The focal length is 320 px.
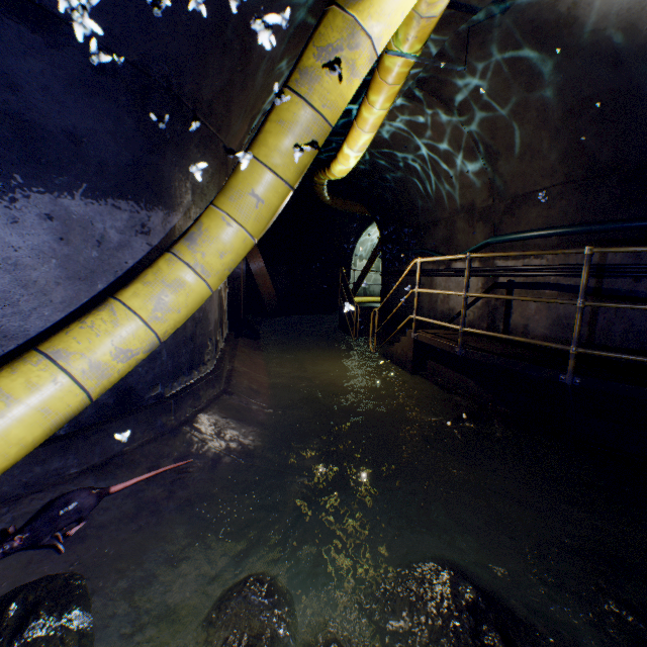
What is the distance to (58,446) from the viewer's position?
207cm

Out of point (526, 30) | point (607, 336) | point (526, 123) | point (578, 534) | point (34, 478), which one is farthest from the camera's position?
point (526, 123)

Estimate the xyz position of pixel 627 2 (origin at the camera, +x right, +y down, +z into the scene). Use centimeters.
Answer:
(286, -302, 304)

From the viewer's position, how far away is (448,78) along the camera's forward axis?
181 inches

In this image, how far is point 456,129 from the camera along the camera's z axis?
5375 millimetres

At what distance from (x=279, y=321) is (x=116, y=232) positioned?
9.81 metres

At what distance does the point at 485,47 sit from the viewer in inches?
155

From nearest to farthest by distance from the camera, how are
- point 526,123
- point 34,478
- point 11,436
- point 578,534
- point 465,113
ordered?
point 11,436, point 34,478, point 578,534, point 526,123, point 465,113

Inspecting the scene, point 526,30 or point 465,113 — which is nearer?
point 526,30

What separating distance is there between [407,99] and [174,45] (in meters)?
4.16

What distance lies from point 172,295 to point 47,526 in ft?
4.42

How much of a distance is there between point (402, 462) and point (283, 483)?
1320 millimetres

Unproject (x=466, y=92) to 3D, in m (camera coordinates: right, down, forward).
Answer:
(2.07, -3.34, 4.68)

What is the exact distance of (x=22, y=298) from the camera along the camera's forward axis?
1917 millimetres

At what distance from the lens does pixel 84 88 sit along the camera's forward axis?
202 centimetres

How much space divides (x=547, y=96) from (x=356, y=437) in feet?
15.7

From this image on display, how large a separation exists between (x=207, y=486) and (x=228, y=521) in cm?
36

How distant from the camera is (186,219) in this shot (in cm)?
302

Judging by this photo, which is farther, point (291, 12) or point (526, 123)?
point (526, 123)

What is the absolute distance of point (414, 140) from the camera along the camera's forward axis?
6238 millimetres

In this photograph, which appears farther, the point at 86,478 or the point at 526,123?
the point at 526,123

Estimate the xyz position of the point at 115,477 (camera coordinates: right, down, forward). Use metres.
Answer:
(-1.42, 1.06, 2.22)

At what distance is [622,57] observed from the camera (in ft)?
11.0
